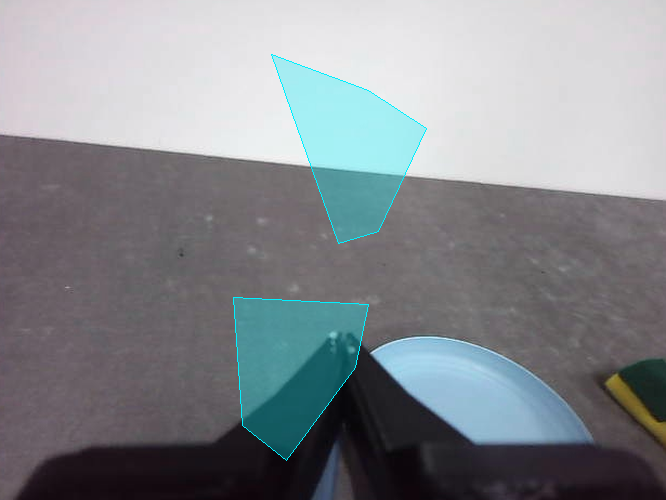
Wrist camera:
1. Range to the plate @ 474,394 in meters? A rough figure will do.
0.43
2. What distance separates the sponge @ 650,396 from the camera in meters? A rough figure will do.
0.43
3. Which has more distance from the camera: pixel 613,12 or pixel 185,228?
pixel 613,12
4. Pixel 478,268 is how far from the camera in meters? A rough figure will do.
0.63
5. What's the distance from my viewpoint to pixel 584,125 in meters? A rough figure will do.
0.88
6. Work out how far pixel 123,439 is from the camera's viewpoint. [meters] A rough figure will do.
0.34
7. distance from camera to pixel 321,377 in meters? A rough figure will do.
0.10
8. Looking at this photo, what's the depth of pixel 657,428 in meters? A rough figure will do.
0.42
